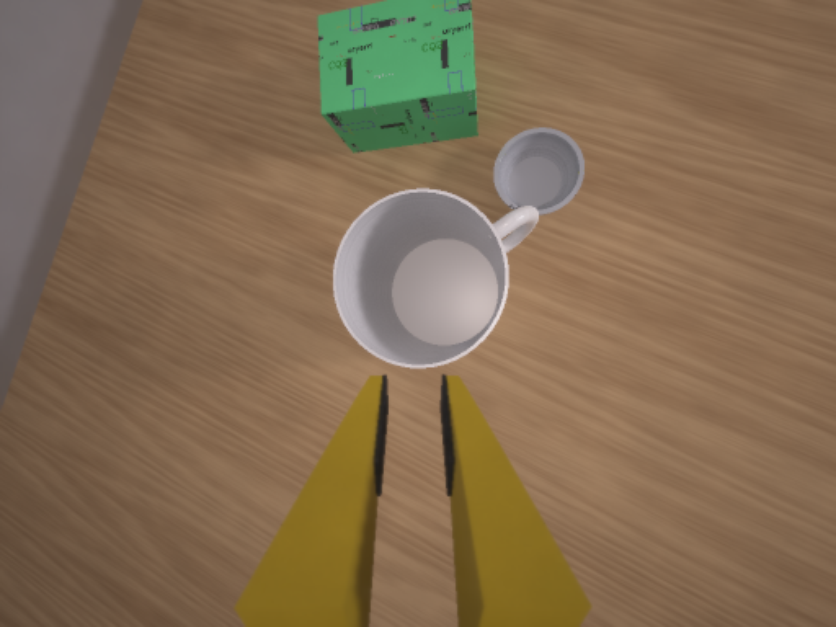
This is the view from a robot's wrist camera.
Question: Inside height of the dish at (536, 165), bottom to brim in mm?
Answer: 23

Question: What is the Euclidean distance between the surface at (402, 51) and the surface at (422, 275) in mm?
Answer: 164

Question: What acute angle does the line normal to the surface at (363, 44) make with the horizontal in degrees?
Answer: 90

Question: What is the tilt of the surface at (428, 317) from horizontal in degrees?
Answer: 0

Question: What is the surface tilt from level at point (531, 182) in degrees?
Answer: 0

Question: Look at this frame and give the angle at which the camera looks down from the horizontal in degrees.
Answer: 79

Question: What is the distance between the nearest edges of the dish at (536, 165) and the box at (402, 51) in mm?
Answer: 30

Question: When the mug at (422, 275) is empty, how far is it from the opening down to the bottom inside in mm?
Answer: 116

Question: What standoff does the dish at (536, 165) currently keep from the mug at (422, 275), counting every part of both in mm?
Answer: 18

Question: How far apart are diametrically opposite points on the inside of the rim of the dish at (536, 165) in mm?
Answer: 60

